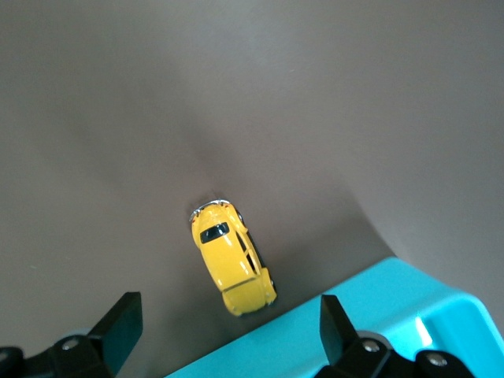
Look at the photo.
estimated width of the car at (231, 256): 4.6cm
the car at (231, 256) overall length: 10.7cm
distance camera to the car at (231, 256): 26.0cm
